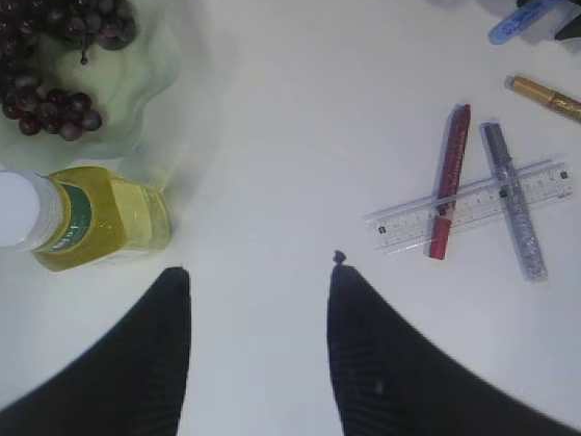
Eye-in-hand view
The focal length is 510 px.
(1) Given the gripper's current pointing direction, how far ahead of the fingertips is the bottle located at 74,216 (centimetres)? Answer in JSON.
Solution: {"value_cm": 15.2}
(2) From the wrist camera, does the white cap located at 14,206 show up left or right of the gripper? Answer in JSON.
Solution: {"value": "left"}
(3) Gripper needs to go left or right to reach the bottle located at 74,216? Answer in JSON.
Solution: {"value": "left"}
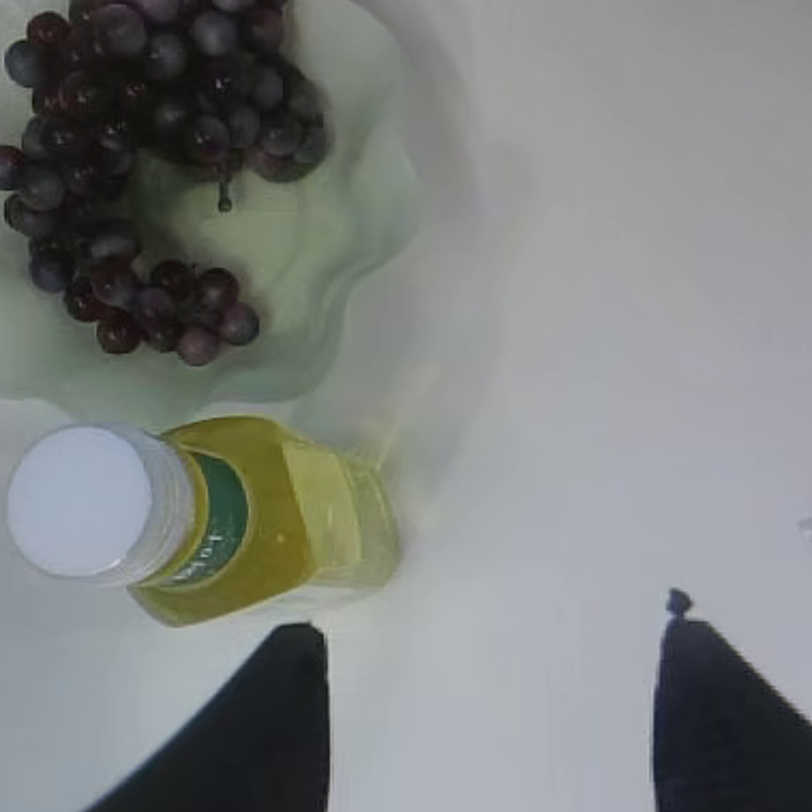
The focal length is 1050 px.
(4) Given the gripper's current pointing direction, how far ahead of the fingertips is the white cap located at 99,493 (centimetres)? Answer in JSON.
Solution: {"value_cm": 13.2}
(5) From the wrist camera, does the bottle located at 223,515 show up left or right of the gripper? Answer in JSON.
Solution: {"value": "left"}
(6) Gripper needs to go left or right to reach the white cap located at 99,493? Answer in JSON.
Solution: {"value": "left"}
